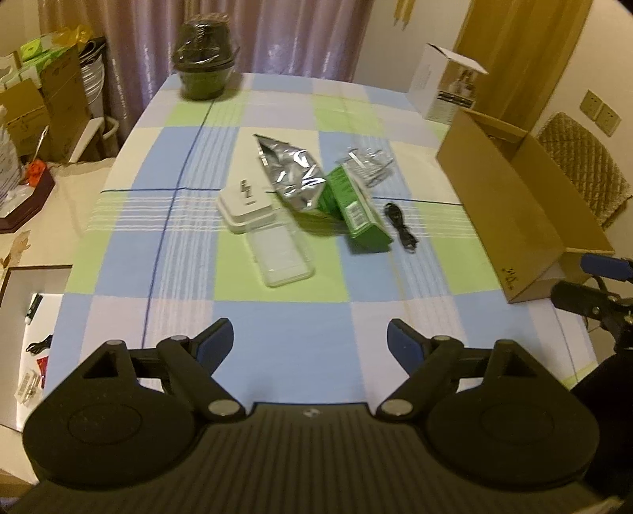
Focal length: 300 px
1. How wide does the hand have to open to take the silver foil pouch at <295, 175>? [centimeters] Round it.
7
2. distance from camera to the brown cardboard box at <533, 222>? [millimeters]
311
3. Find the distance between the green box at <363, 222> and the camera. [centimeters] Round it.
34
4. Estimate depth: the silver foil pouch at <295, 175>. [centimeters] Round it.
39
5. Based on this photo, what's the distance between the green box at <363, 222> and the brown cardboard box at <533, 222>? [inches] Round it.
9
